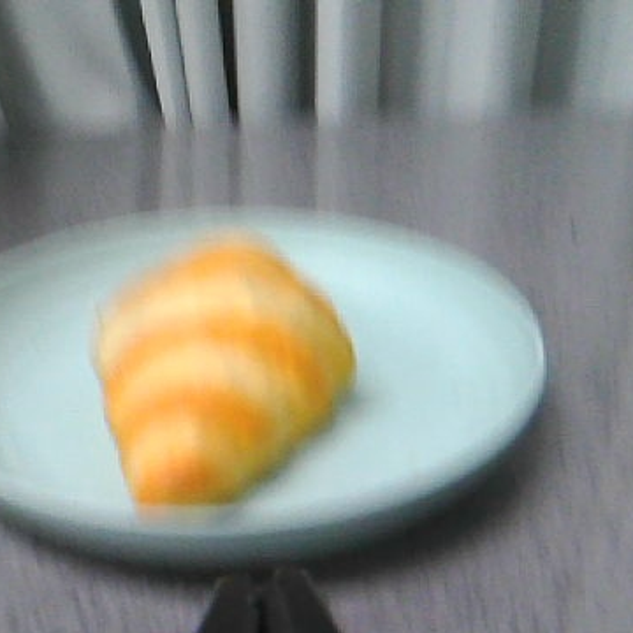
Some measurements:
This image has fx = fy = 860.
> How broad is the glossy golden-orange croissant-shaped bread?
Around 0.077 meters, I'd say.
